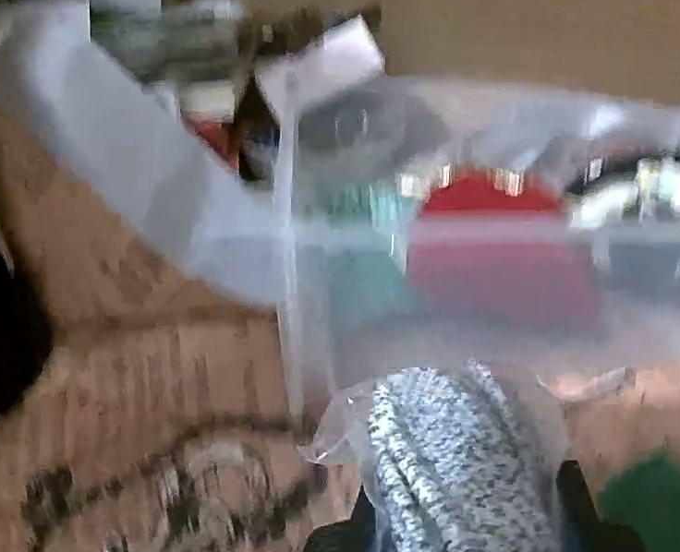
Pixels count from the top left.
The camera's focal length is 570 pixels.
Input: Between the speckled grey knit roll at (463, 470) and pixel (111, 108), what's the distance?
[A] 33.8 centimeters
[B] 49.4 centimeters
[C] 23.2 centimeters
[D] 72.1 centimeters
Output: C
Input: Quick check: how far is pixel (663, 450) from pixel (254, 521)?
[A] 7.1 centimeters
[B] 14.9 centimeters
[C] 3.4 centimeters
[D] 1.6 centimeters
Output: B
Input: In three-dimensional space, how far apart are pixel (30, 502) and pixel (345, 495)?
[A] 11.9 centimeters
[B] 6.4 centimeters
Output: A
Input: Report the depth value at the speckled grey knit roll at (463, 470).
[A] 10.1 centimeters
[B] 5.0 centimeters
Output: A
Input: From where the camera stands, is pixel (111, 108) or pixel (206, 465) closer?
[A] pixel (111, 108)
[B] pixel (206, 465)
Output: B
Input: Depth estimate for pixel (254, 521), please.
[A] 9.2 centimeters
[B] 16.9 centimeters
Output: B
